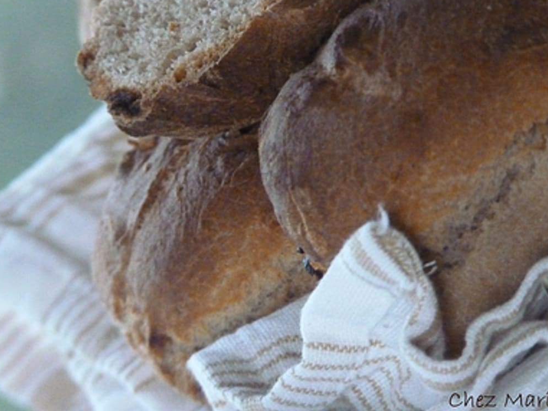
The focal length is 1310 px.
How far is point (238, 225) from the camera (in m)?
0.391
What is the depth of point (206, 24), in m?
0.384
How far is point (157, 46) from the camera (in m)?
0.394
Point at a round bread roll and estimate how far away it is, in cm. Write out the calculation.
Pixel: (191, 250)
Edges: (177, 386), (205, 140)
Size in pixels = √((205 − 177)² + (386 − 140)²) = 248 px
Actual size ≈ 7.5 cm
Depth = focal length × actual size / size in pixels = 1310 × 7.5 / 248 = 39.6 cm
